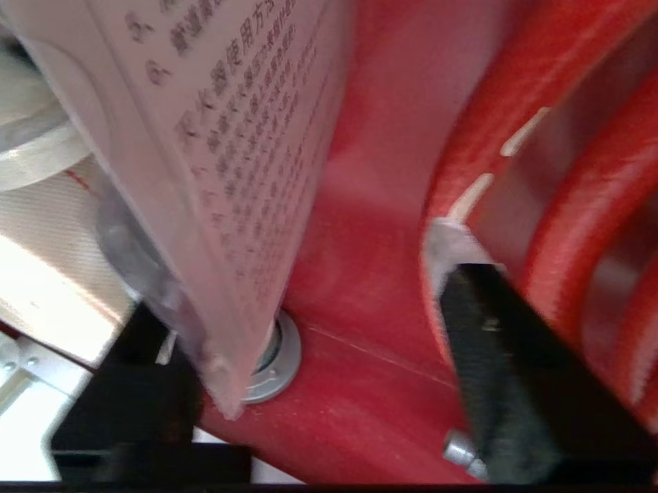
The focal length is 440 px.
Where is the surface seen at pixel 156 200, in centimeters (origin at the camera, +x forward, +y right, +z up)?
(8.6, -3.4, 0.9)

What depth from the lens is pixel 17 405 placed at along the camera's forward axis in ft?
1.314

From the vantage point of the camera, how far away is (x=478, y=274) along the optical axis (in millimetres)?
105

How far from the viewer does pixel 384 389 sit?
46.1cm

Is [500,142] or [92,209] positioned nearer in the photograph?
[500,142]

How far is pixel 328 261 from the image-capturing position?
0.347m

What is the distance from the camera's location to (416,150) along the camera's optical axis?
219mm

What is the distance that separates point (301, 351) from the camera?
484 millimetres

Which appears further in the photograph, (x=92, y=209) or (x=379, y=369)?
(x=379, y=369)

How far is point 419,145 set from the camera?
0.216 metres

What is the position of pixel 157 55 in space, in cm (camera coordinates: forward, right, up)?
(8.0, -3.1, 3.5)

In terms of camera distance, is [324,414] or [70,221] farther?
[324,414]

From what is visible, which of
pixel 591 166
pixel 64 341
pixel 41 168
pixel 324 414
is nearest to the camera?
pixel 591 166

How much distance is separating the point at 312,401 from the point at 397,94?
35.1cm

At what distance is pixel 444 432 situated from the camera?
43.2 centimetres

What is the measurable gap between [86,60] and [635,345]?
5.91 inches

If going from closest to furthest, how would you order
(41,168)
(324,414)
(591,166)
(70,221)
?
(591,166)
(41,168)
(70,221)
(324,414)

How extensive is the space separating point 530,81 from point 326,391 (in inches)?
16.14

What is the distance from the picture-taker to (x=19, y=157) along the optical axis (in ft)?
0.477

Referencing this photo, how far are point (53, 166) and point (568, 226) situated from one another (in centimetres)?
16.8

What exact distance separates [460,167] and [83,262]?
0.207 m

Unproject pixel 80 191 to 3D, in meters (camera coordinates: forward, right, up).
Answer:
(0.240, -0.139, 0.031)

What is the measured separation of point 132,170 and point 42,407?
0.433m
